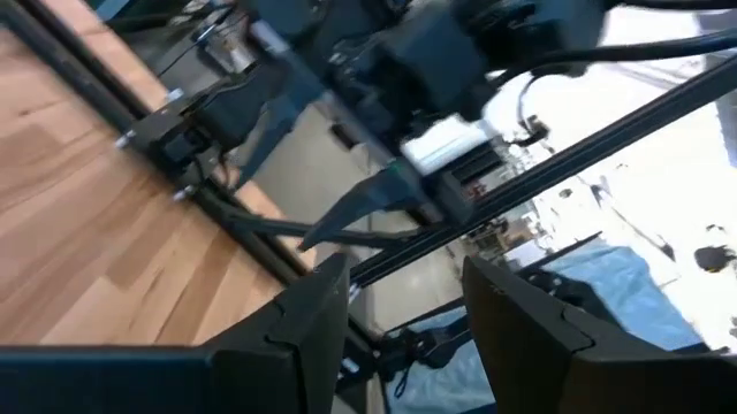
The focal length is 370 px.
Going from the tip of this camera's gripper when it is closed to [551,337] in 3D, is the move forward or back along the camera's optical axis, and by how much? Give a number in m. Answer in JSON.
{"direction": "back", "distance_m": 0.048}

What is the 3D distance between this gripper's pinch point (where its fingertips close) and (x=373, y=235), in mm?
536

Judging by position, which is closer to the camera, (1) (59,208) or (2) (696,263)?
(1) (59,208)

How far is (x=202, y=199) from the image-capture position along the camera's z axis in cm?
59.1

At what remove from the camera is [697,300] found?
11.194 ft

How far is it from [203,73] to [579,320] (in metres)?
2.561

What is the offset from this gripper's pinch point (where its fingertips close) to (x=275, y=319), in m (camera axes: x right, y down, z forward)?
(-0.027, 0.001, -0.042)

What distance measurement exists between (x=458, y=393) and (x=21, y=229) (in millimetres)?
2174

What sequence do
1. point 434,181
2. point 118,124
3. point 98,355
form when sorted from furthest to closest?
point 118,124 > point 434,181 > point 98,355

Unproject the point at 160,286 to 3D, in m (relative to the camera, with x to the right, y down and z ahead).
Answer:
(-0.263, 0.096, 0.464)

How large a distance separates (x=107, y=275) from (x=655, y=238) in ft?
14.577

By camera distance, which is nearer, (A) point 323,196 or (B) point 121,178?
(B) point 121,178

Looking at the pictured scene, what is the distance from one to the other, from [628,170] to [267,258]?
4.324m

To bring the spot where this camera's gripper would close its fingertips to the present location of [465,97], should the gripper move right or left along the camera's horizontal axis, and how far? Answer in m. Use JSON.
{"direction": "right", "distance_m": 0.041}

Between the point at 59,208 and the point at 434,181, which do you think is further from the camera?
the point at 59,208

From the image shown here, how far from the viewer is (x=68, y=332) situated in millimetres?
353

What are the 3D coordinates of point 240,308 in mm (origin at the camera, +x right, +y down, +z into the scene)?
(-198, 150, 565)

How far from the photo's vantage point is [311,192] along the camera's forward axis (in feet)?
10.124

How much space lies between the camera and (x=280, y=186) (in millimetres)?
2672

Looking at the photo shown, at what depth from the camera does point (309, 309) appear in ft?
0.232

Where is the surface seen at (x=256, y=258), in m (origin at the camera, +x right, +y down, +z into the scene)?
(-0.202, 0.084, 0.656)

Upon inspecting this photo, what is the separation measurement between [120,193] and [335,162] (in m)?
3.581

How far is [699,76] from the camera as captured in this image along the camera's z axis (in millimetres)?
509

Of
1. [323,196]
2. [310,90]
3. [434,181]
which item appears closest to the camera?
[310,90]

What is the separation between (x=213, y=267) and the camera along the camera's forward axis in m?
0.561

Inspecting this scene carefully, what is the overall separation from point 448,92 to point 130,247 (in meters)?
0.439

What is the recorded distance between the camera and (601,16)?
0.685 ft
